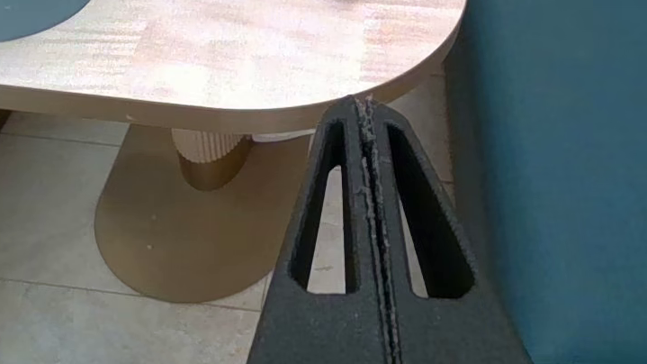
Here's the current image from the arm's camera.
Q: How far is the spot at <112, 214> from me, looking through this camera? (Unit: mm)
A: 1109 mm
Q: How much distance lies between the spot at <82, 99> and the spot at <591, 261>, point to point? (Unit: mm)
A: 503 mm
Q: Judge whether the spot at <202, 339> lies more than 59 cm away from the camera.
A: yep
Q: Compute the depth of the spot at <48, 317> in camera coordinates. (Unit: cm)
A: 94.4 cm
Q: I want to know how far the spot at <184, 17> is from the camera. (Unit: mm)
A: 344 mm
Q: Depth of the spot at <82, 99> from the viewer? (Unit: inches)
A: 12.0 in
